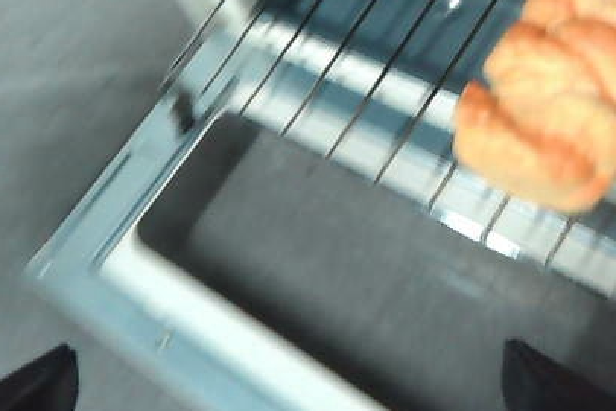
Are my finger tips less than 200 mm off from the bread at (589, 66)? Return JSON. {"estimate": true}
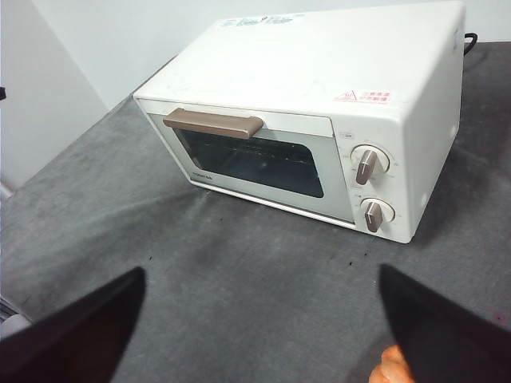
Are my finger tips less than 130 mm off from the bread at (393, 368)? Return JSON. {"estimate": false}
